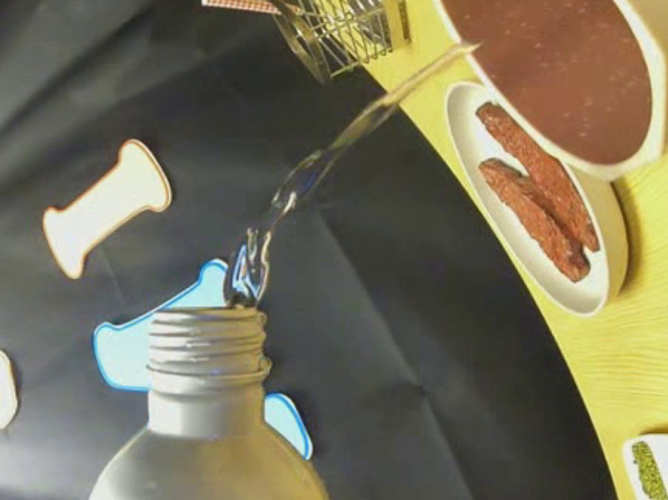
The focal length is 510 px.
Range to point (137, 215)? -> 31.7 inches
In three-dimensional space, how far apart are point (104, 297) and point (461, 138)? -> 24.9 inches
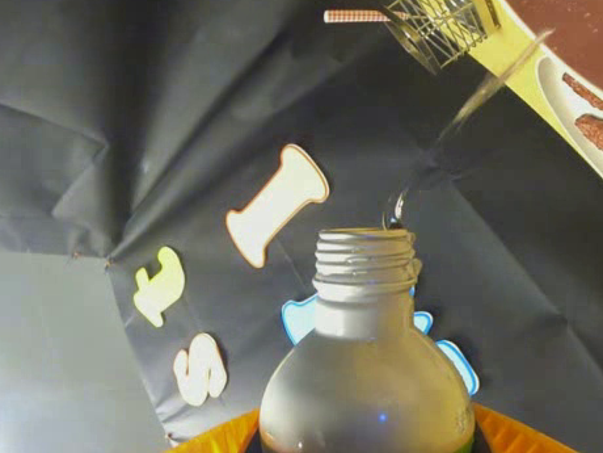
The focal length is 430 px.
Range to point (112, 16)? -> 31.2 inches
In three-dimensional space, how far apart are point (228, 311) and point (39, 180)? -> 28.8 inches
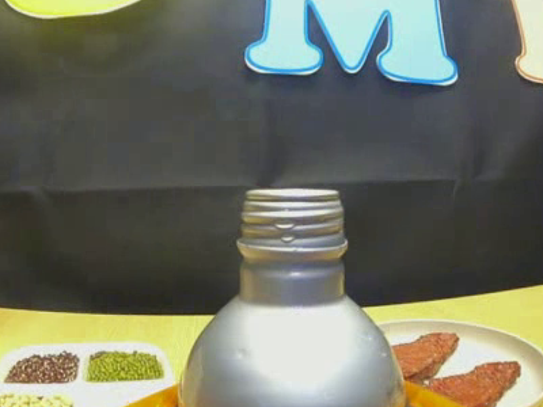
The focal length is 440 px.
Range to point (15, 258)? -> 20.4 inches
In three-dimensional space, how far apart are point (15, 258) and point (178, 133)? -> 11.4 inches
